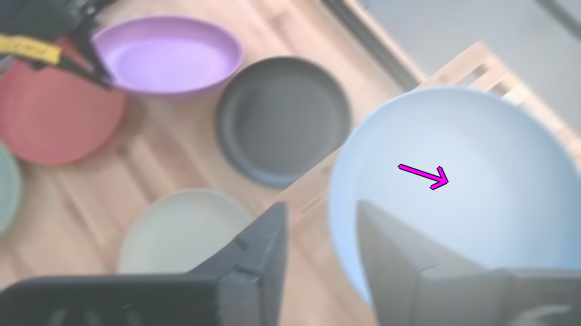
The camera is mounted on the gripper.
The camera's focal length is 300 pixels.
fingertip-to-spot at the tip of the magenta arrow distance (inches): 7.4
